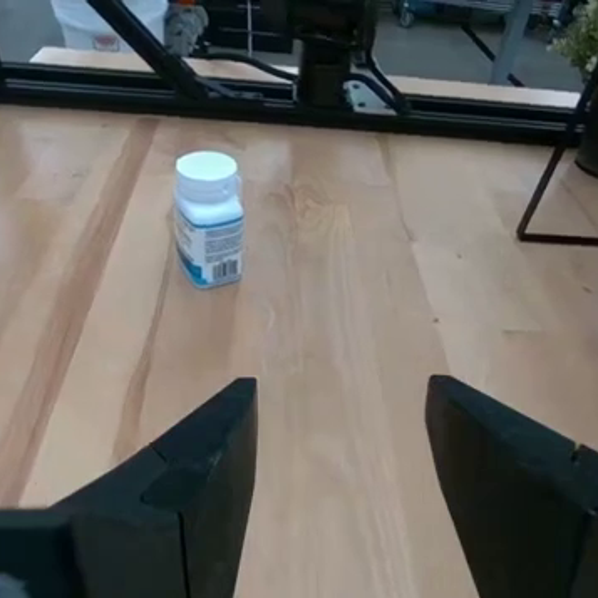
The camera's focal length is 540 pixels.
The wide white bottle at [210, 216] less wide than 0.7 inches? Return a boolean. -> false
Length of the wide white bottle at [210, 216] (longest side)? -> about 3.6 inches
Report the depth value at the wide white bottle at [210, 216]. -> about 14.0 inches
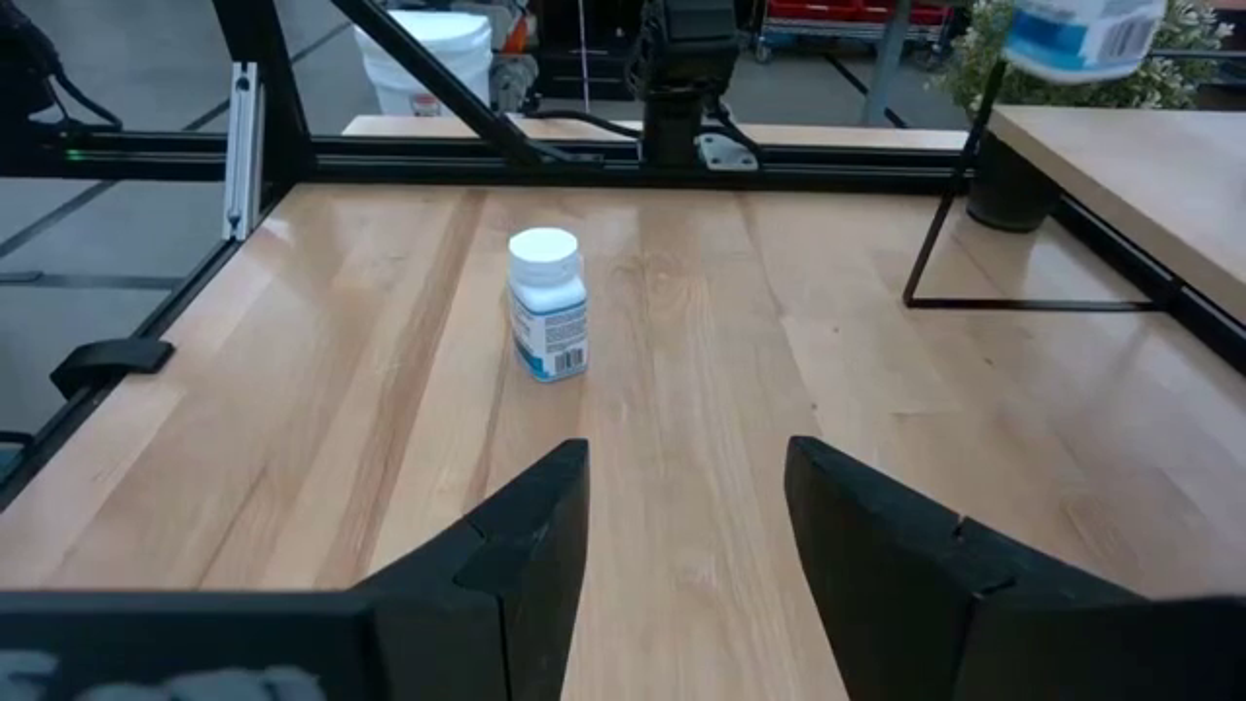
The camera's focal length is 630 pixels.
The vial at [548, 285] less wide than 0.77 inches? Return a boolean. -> false
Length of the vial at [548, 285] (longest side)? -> about 3.6 inches
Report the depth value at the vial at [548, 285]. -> about 14.3 inches
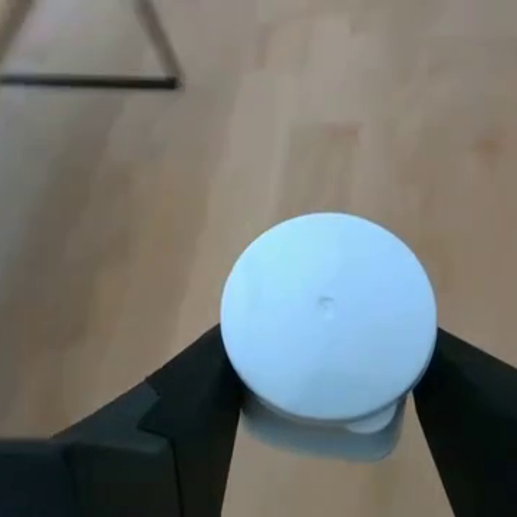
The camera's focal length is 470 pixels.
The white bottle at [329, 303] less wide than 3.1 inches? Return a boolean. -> true
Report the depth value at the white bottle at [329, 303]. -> about 3.2 inches
